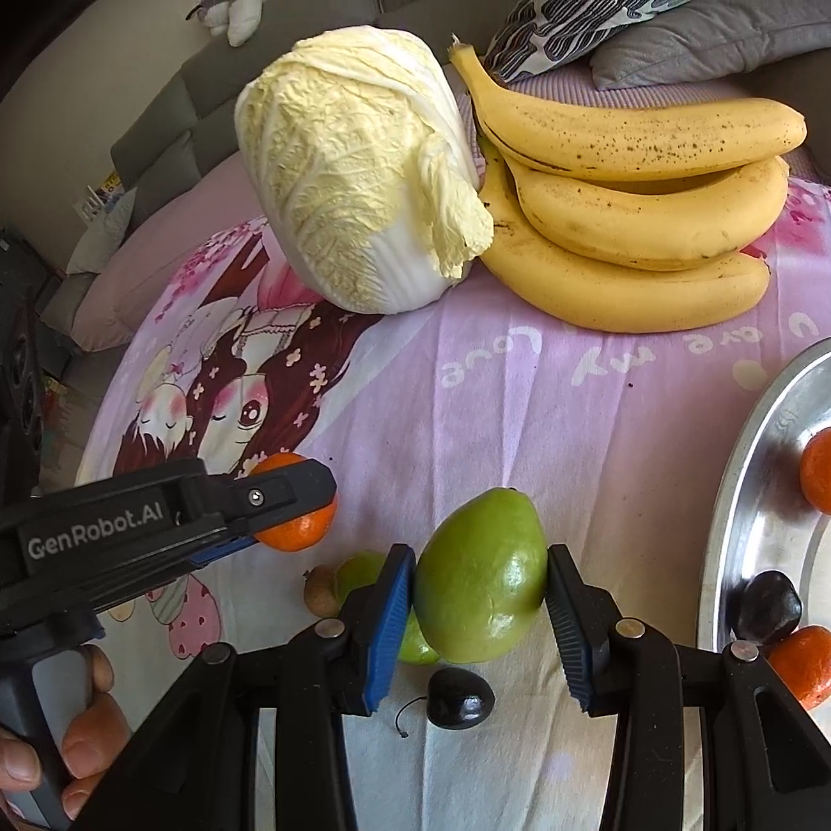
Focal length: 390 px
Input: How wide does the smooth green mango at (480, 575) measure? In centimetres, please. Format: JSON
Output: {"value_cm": 3.7}
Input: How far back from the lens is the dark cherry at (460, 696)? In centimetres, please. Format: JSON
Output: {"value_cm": 13.0}
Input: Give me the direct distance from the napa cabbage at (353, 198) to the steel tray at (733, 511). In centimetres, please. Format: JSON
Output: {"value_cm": 18.1}
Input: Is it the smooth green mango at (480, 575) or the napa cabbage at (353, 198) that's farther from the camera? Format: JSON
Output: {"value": "napa cabbage"}
